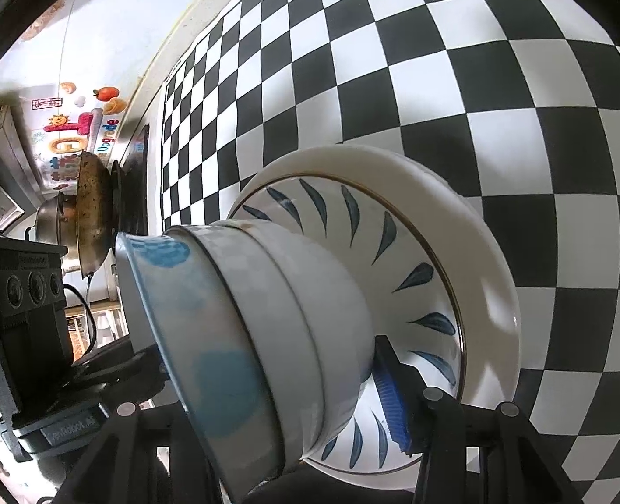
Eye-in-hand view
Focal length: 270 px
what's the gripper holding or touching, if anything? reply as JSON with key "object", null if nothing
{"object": "stack of bowls"}

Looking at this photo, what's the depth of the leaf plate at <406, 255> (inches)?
4.2 inches

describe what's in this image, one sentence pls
A wrist or gripper camera view of black gripper jaws at a stack of white and blue bowls over a plate with blue leaf-like marks, on a black and white checkered surface in what looks like a kitchen.

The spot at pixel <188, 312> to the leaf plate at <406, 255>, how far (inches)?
3.3 inches

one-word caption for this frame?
Bowls

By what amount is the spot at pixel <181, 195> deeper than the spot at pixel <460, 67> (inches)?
8.2 inches

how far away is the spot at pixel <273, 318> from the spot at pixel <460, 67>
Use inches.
5.7 inches

